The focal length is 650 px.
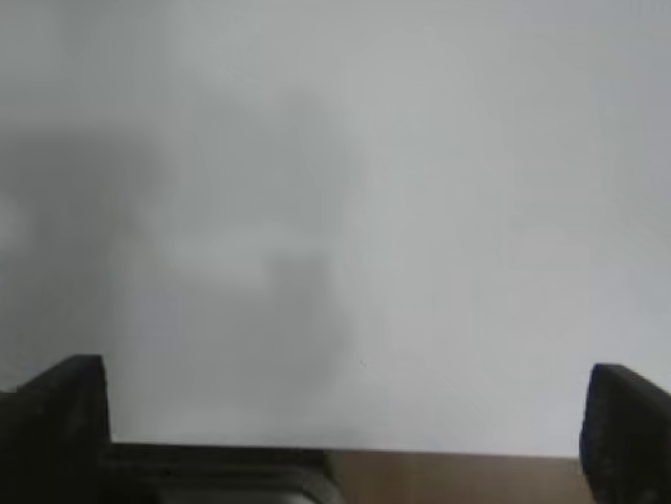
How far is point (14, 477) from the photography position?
0.299ft

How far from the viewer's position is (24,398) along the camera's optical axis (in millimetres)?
100

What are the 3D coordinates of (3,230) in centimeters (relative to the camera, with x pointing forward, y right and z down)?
(31.1, -15.5, -1.0)

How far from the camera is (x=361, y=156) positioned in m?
0.30

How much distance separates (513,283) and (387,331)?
0.06 meters

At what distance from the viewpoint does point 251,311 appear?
0.980ft

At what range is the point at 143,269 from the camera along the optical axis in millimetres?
305

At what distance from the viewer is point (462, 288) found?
294 millimetres

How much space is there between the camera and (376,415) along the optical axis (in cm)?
28.8

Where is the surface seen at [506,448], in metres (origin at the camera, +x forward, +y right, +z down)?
(0.283, 0.073, 0.084)

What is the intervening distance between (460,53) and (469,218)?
79mm

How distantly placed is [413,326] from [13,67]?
22.8cm

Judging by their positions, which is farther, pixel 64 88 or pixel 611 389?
pixel 64 88

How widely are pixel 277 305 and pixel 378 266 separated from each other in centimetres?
4.9

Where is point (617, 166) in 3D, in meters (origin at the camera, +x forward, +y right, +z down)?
(0.295, 0.128, -0.039)

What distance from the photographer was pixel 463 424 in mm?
285

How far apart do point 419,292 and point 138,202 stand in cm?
13.7

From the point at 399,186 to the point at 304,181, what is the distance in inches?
1.74

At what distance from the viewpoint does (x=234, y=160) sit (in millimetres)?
308

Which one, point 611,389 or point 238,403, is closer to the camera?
point 611,389

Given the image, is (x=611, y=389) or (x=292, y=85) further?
(x=292, y=85)
